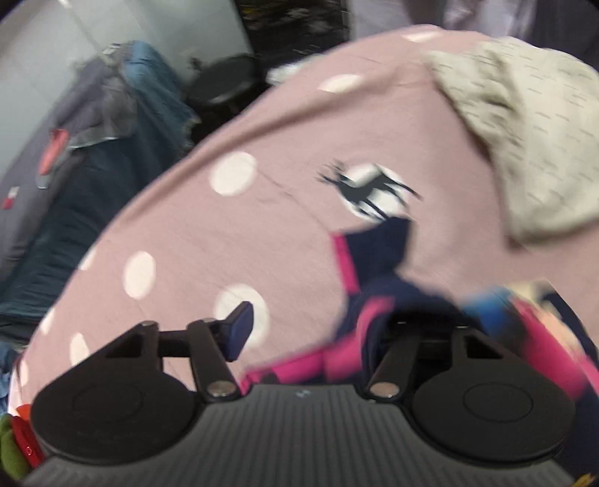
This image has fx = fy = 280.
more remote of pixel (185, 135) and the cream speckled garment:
pixel (185, 135)
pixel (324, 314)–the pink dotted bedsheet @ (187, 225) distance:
21.0 cm
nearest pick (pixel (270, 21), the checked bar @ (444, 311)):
not found
